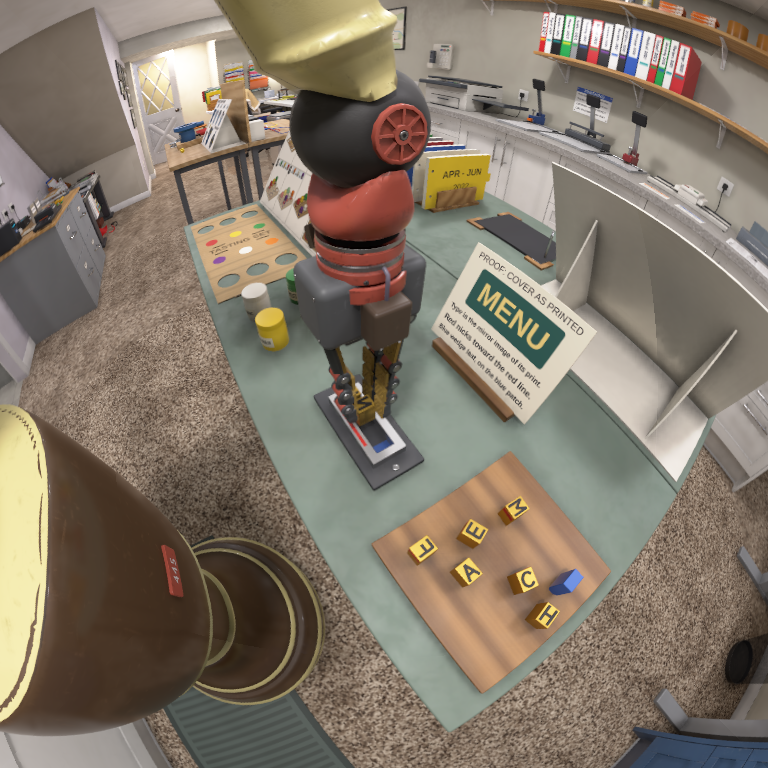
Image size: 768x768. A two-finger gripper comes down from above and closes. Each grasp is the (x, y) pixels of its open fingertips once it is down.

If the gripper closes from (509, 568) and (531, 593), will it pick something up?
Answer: Yes

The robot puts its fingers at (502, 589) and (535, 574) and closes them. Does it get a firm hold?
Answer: Yes

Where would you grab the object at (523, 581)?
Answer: [[509, 559], [528, 605]]

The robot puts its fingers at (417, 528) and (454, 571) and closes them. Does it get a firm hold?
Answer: No

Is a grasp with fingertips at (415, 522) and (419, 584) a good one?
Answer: Yes

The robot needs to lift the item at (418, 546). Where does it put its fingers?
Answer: [[402, 565], [437, 540]]

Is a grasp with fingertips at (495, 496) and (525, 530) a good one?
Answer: Yes

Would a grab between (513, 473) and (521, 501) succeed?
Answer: No

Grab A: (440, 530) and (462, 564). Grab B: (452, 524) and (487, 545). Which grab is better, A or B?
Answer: B

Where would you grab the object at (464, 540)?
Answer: [[452, 525], [487, 545]]

